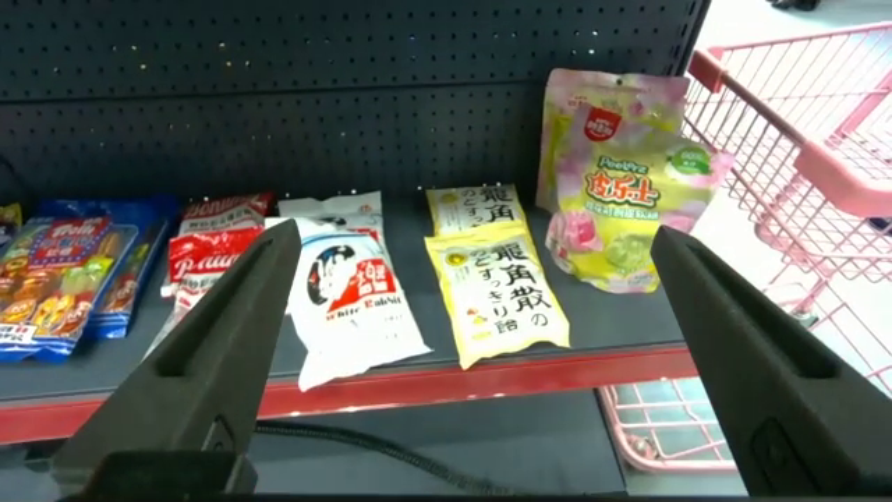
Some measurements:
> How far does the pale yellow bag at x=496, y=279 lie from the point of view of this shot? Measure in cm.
52.1
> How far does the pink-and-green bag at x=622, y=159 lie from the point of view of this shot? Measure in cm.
47.1
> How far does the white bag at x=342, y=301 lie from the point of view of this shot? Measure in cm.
47.7
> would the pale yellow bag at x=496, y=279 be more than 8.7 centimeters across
yep
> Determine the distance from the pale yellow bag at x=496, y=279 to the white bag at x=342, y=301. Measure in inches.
6.8
